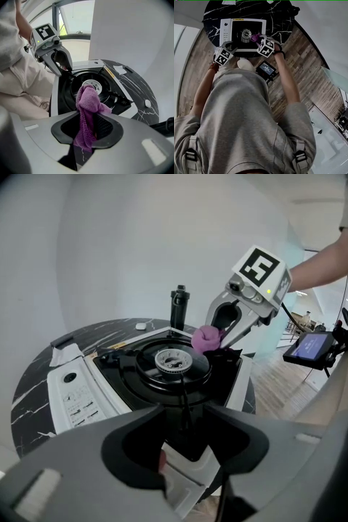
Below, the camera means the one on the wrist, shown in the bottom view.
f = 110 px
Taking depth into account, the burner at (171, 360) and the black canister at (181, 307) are 13.8 inches apart.
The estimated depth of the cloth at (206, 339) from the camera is 7.5 inches.
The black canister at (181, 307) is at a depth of 18.7 inches.
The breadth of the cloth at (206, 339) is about 2.2 inches.
